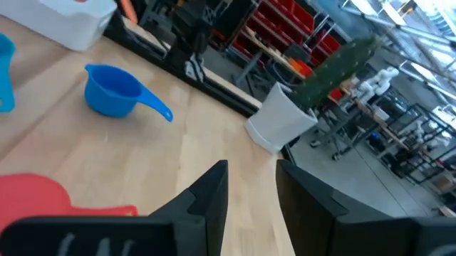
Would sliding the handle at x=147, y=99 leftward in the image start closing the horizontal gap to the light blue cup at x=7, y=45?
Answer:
yes
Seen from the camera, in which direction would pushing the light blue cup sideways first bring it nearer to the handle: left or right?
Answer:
right
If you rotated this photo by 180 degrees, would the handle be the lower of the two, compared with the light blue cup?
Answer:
no
